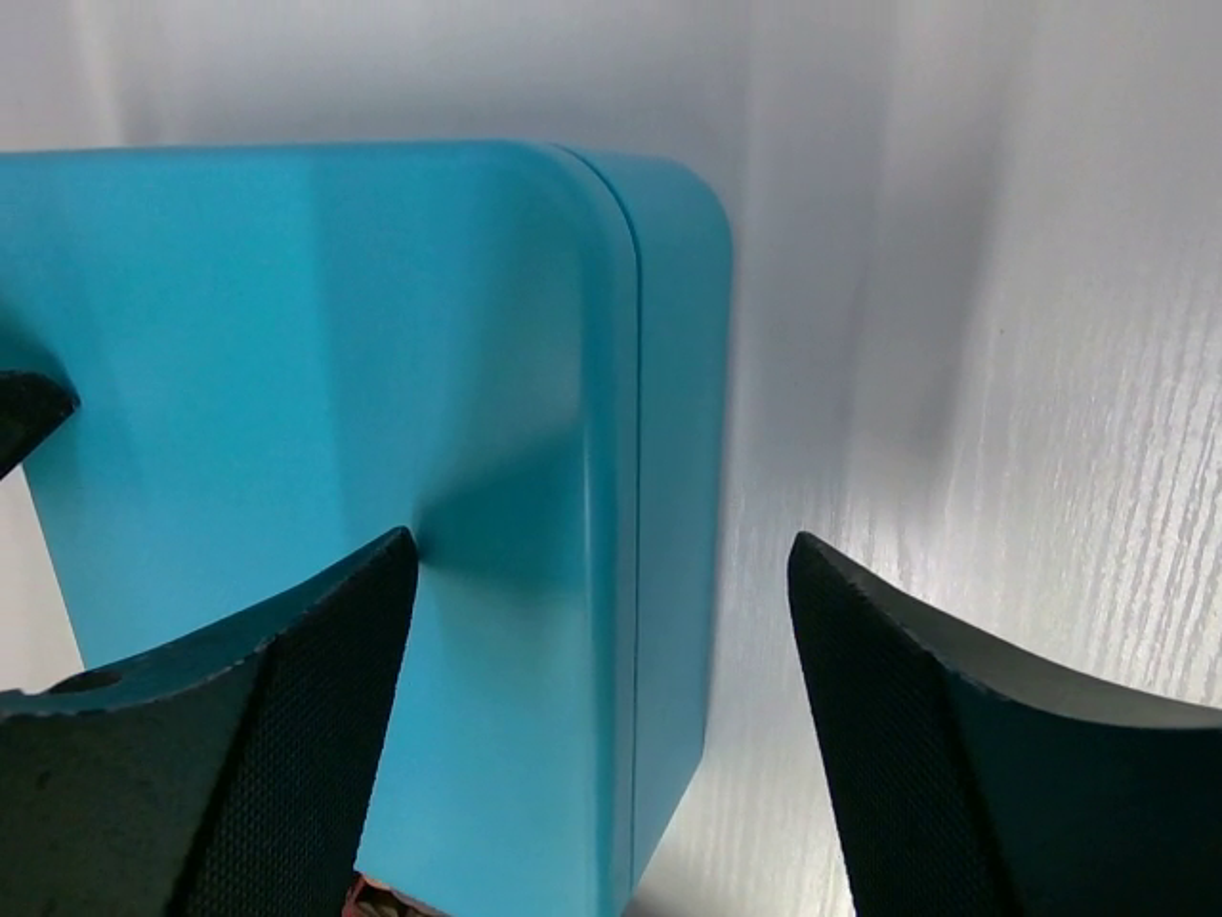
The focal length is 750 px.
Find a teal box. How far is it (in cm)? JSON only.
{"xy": [319, 348], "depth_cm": 14.5}
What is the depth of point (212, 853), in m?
0.07
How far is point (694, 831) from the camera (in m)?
0.23
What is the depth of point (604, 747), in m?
0.15
